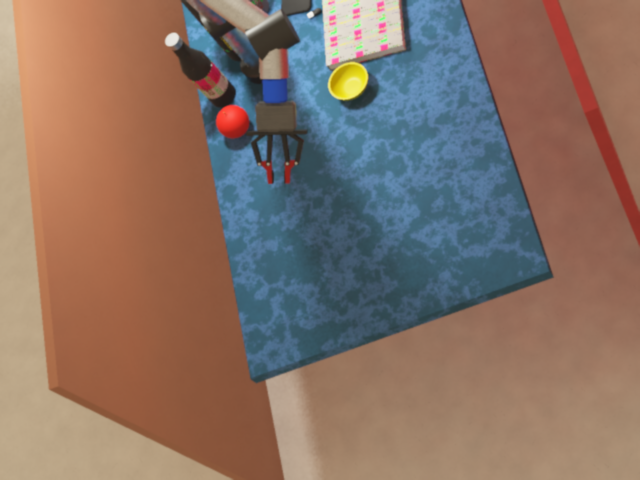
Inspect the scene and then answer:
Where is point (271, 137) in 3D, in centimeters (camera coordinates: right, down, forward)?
(-8.3, -17.5, 203.6)

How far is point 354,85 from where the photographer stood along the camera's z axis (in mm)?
2463

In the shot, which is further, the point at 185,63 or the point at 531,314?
the point at 531,314

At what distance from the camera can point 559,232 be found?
117.18 inches

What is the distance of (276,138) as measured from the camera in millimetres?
2492

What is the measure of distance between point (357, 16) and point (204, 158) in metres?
0.93

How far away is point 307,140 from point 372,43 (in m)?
0.24

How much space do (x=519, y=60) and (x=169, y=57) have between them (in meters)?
0.97

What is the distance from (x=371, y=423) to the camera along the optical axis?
2.97 m

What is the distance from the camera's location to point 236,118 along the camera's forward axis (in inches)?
97.67

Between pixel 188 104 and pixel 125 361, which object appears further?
pixel 188 104

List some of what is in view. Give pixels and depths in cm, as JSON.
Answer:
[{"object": "bowl", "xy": [348, 81], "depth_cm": 247.3}]

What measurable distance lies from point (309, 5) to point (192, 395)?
2.938ft

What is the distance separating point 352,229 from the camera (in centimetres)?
233.5

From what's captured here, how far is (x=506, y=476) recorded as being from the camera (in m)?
2.79

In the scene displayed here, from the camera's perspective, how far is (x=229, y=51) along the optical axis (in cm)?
258.0

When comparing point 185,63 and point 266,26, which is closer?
point 266,26

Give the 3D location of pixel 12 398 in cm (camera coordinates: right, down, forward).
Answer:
(-88.3, 45.5, 343.1)
